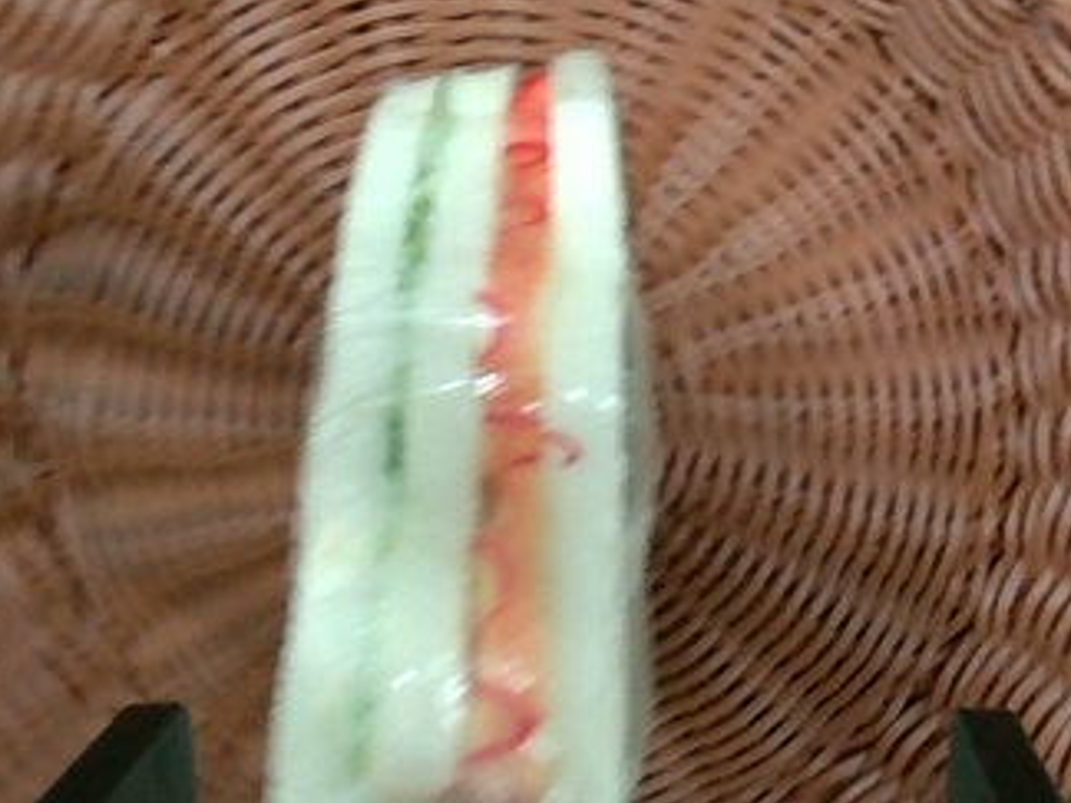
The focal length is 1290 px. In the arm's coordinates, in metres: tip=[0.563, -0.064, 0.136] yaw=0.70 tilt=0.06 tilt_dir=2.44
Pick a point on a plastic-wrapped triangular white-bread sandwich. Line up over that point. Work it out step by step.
Plastic-wrapped triangular white-bread sandwich: at (464, 517)
Where the gripper would land: (591, 676)
Offset right in the picture ~ -0.019 m
Offset up in the picture ~ 0.020 m
Picture right, in the arm's axes = (cos(yaw), sin(yaw)) = (cos(0.70), sin(0.70)) = (0.765, 0.644)
Picture up, in the arm's axes = (-sin(yaw), cos(yaw)) = (-0.644, 0.765)
Move = offset right * picture right + offset up * picture up = -0.019 * (0.765, 0.644) + 0.020 * (-0.644, 0.765) = (-0.027, 0.003) m
Target = tip + move = (0.563, -0.064) + (-0.027, 0.003) = (0.536, -0.061) m
Length of the move = sqrt((-0.027)**2 + 0.003**2) = 0.027 m
Lined up before the move (within 0.02 m)? 0.027 >= 0.02, so no
